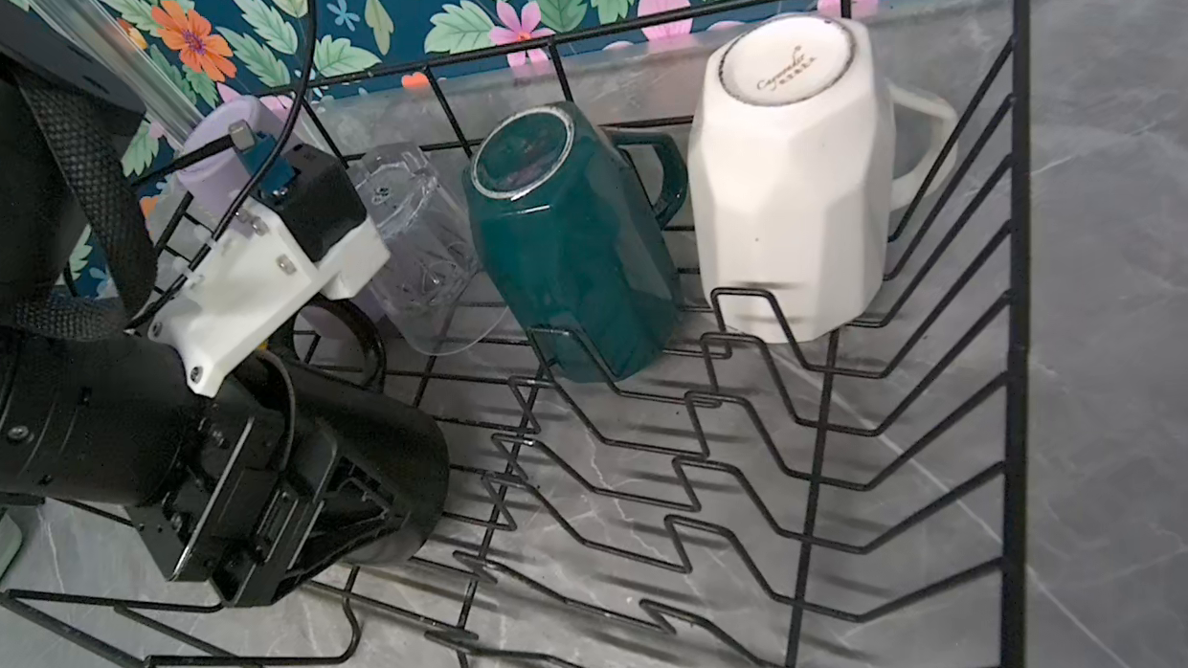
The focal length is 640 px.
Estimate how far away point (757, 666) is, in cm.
27.4
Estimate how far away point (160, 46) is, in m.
0.70
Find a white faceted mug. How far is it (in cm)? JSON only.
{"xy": [800, 190], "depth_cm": 23.4}
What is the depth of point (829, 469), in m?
0.30
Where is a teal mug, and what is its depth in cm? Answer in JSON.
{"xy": [571, 222], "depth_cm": 25.8}
